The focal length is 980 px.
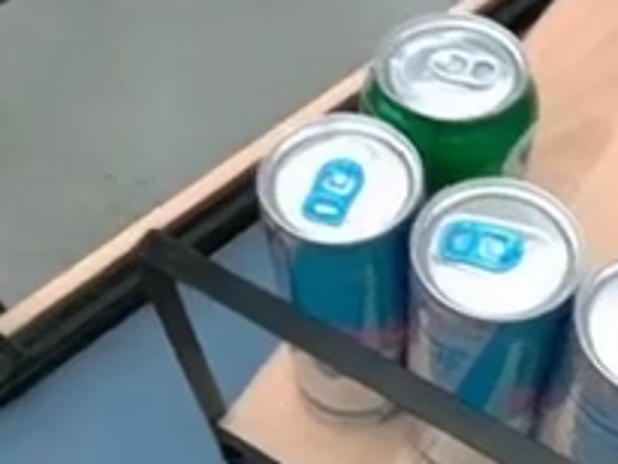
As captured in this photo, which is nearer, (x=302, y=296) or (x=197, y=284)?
(x=197, y=284)

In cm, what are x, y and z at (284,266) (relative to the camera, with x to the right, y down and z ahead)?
(-0.8, 1.2, 32.8)

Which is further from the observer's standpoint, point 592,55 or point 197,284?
point 592,55

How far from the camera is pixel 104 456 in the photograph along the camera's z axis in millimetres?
453

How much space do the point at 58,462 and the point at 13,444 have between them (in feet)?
0.083

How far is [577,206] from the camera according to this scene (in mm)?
466

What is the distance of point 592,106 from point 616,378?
0.263 m

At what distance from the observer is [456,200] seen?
30.6 cm

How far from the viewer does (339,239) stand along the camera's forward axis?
0.301 metres

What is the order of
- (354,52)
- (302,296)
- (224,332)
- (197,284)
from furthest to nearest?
(354,52) → (224,332) → (302,296) → (197,284)

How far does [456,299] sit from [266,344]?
20.4 centimetres

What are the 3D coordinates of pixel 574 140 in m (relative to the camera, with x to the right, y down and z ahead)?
(0.133, -0.045, 0.490)

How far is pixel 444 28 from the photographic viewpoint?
0.366 meters

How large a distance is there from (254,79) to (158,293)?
141.5 cm

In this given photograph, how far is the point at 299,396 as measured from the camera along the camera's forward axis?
410mm

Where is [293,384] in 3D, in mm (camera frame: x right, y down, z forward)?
(-6, 65, 414)

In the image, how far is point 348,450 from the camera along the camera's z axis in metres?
0.396

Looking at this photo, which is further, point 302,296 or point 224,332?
point 224,332

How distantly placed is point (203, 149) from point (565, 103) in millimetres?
1166

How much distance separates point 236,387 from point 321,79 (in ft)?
4.171

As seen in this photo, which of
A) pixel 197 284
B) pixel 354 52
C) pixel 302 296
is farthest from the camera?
pixel 354 52

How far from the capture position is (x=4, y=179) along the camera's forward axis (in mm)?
1634

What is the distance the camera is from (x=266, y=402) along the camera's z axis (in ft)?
1.353
